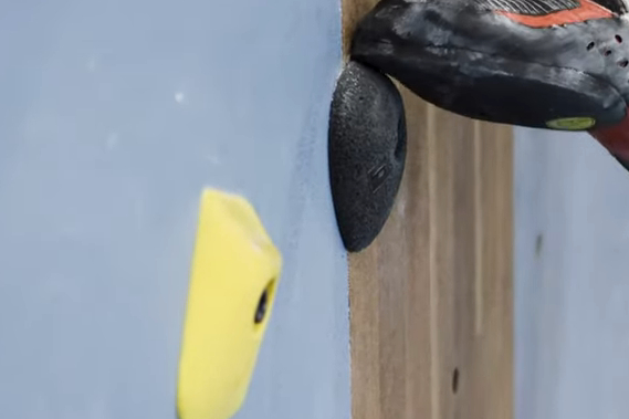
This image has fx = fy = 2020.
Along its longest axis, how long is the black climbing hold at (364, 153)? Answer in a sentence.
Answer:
I'd guess 4.0 inches.
